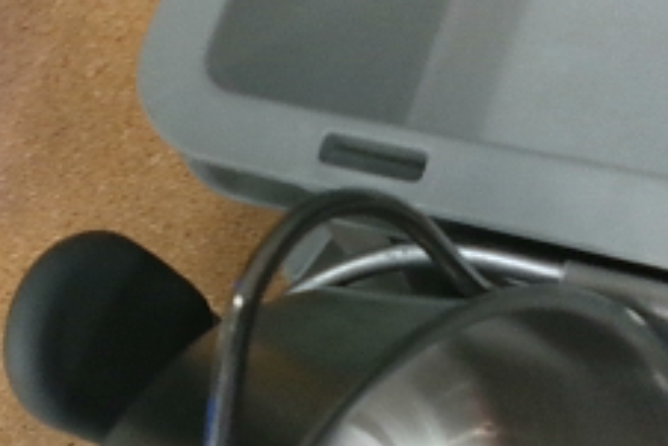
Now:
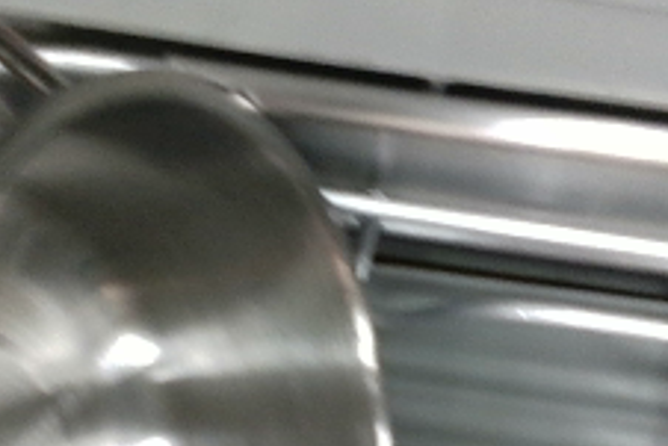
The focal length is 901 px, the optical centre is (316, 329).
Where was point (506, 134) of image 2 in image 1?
out of view
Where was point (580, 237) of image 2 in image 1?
out of view
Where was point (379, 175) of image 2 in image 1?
out of view
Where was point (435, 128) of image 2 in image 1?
out of view
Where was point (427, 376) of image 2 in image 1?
out of view
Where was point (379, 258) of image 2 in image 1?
out of view
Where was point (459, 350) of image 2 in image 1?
out of view
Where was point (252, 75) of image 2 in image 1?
[638, 283]
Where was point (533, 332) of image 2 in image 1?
out of view
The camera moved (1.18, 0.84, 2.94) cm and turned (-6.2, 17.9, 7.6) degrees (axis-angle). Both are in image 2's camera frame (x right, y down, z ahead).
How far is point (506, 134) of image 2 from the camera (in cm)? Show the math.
In image 1: out of view, so can't triangulate
Estimated depth: about 13.3 cm
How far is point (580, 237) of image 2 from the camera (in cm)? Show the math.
In image 1: out of view, so can't triangulate
Estimated depth: about 16.8 cm
